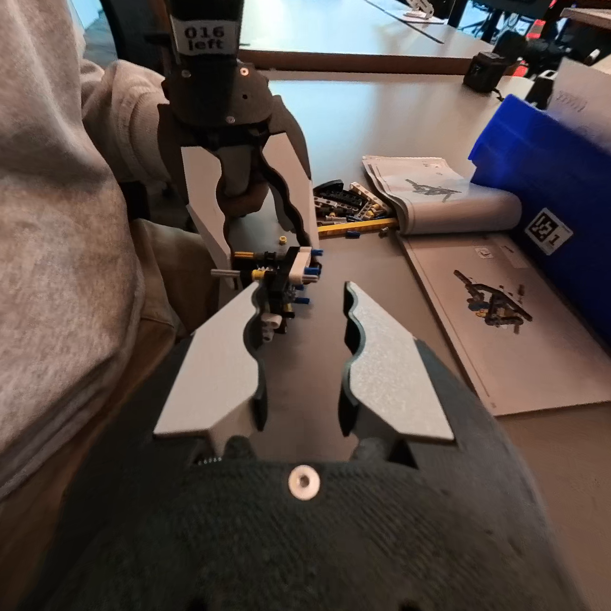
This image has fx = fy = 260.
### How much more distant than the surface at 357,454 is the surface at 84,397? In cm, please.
12.0 cm

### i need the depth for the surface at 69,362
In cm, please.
16.0 cm

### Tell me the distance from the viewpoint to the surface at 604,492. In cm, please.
15.9 cm

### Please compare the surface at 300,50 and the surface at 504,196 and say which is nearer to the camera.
the surface at 504,196

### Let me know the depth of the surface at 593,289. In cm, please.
22.5 cm

